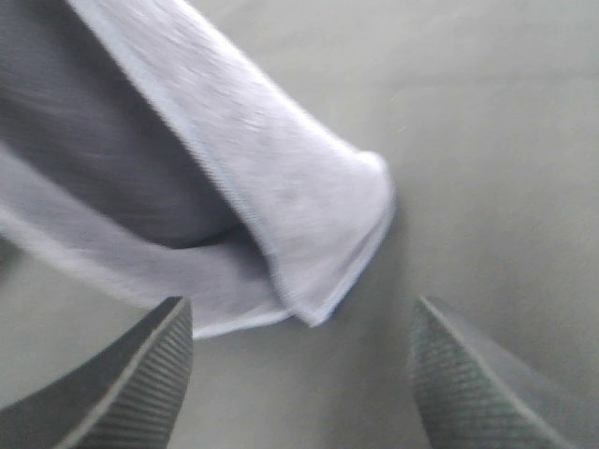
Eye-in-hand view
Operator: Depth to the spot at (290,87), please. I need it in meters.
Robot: 0.457 m
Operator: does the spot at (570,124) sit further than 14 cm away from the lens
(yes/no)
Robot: yes
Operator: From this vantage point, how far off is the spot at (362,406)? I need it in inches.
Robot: 8.8 in
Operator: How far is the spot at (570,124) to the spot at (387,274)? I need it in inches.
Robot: 7.2 in
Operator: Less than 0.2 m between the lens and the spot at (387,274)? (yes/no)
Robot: no
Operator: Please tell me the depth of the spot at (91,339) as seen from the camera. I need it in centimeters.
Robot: 28.3 cm
